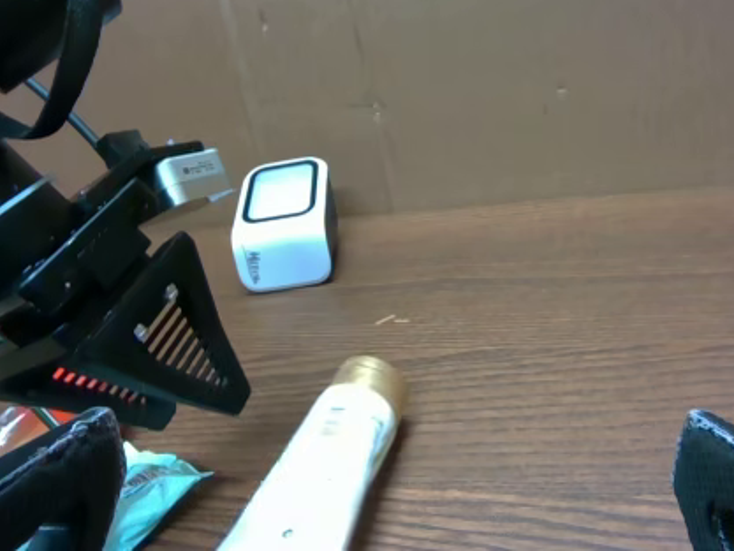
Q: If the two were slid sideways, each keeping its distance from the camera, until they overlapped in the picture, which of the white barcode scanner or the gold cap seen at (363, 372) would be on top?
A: the gold cap
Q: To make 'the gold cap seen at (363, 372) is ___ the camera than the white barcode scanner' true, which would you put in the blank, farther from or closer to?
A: closer to
